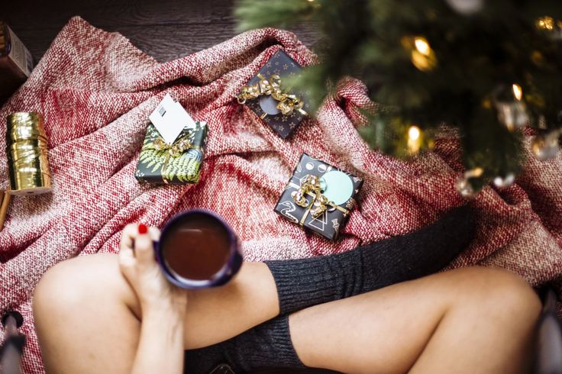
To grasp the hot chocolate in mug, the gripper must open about 10.4 centimetres.
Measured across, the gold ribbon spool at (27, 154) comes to 6.3 centimetres.
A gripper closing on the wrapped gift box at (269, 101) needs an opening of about 10.4 centimetres.
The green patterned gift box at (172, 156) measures 10.9 centimetres across.
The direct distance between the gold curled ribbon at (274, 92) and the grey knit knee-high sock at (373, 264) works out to 32.0 centimetres.
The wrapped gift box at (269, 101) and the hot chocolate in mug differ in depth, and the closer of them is the hot chocolate in mug.
